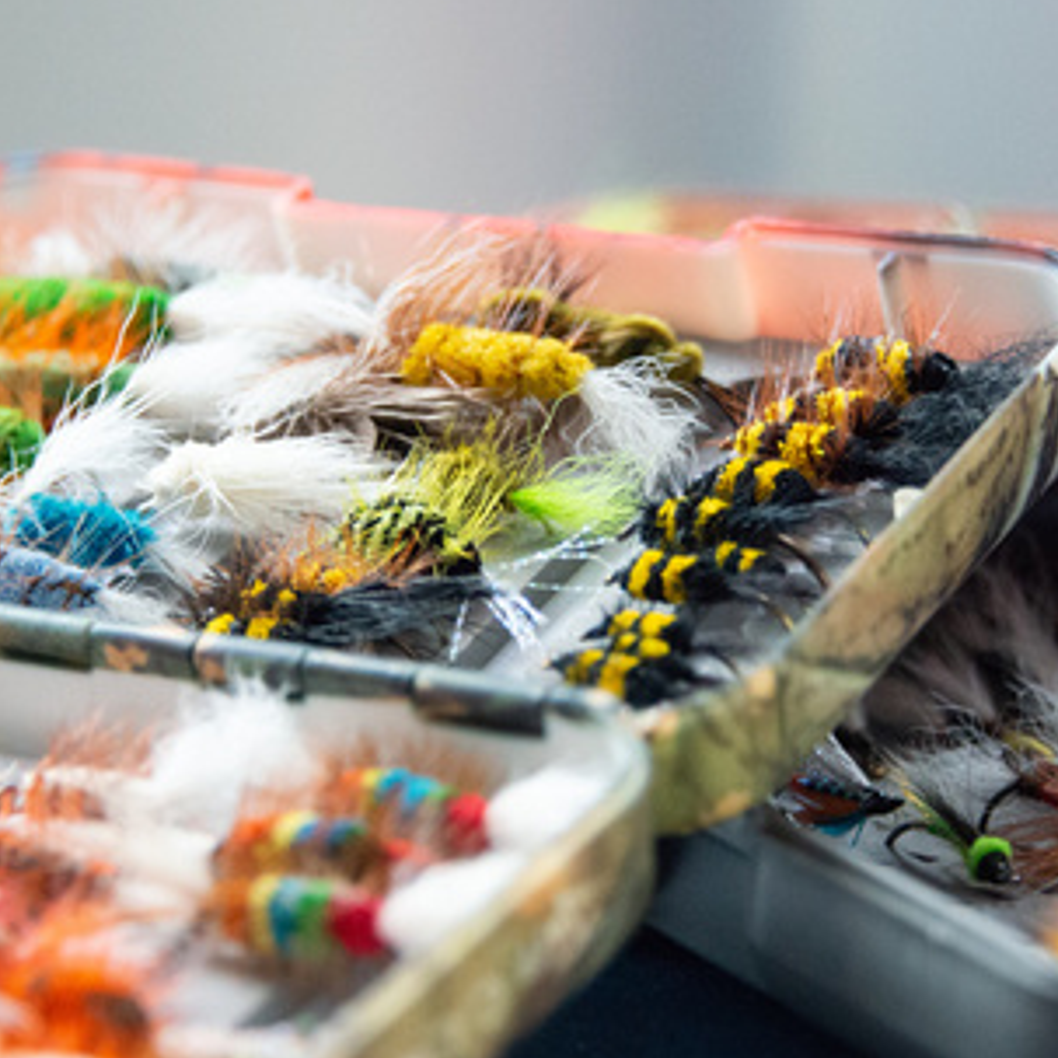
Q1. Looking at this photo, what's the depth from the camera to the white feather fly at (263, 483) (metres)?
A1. 0.372 m

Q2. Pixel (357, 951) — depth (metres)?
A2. 0.304 m

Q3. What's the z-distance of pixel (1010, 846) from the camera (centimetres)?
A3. 35.6 cm

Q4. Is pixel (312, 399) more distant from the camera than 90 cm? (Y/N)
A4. N

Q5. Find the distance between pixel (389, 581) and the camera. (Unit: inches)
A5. 14.0 in

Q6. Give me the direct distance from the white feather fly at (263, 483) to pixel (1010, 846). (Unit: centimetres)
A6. 9.1 cm

